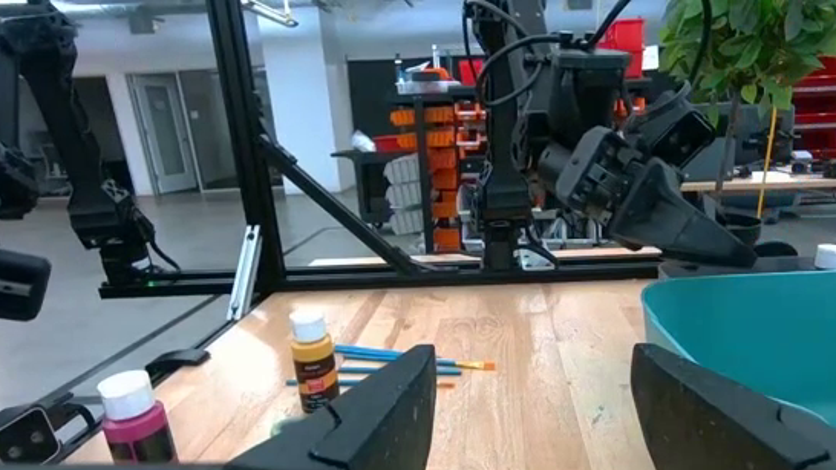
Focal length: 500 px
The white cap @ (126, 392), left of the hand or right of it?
Looks like left.

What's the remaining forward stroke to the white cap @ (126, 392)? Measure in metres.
Roughly 0.124 metres ahead of the tips.

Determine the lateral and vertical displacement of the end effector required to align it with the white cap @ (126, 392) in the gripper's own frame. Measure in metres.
Move the gripper 0.198 metres left and 0.091 metres down.

